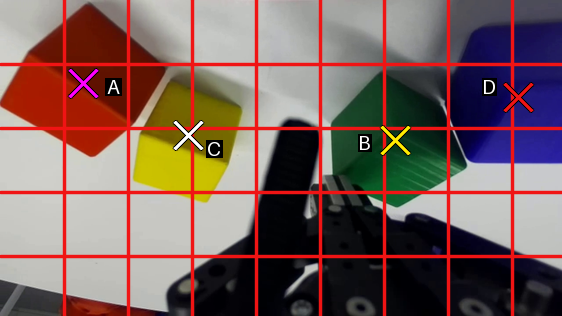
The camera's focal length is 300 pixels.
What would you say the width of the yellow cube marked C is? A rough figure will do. About 5 cm.
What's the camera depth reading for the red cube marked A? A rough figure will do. It's about 14 cm away.
